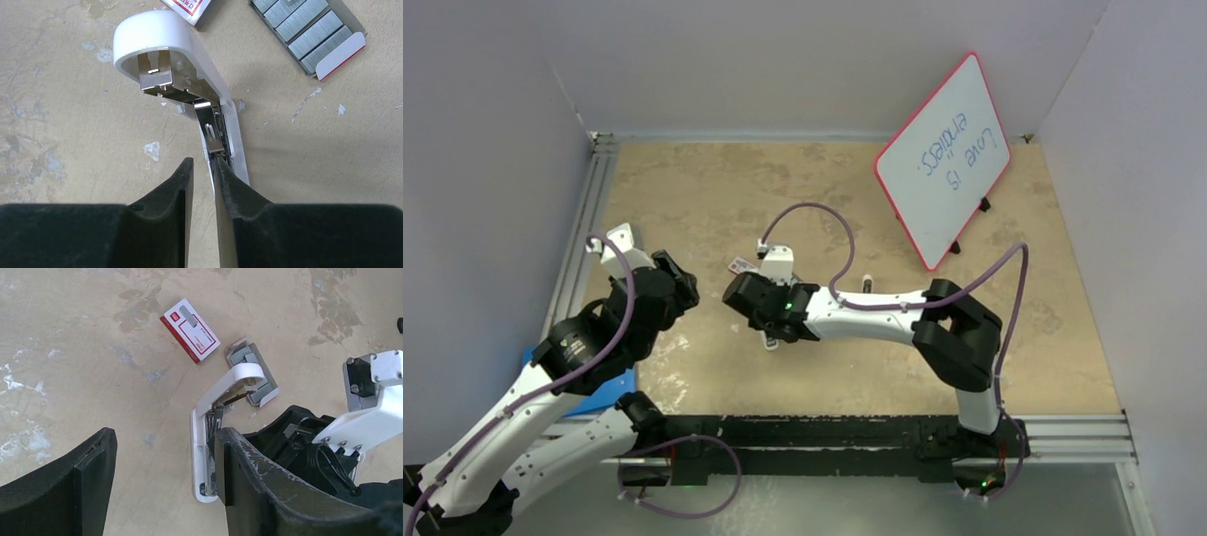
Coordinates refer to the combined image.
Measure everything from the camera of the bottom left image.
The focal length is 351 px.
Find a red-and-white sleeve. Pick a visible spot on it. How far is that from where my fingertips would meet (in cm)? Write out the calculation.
Where the fingertips would meet: at (170, 435), depth ~ 14.8 cm
Red-and-white sleeve: at (189, 330), depth ~ 40.0 cm
Forward = object depth - fingertip depth = 40.0 - 14.8 = 25.2 cm
Right of the fingertips ~ 0.9 cm
Down from the fingertips ~ -7.7 cm
Total distance = sqrt(forward**2 + right**2 + down**2) = sqrt(25.2**2 + 0.9**2 + (-7.7)**2) = 26.4 cm
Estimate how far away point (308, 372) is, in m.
0.480
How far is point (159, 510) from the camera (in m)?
0.370
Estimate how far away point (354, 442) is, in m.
0.251
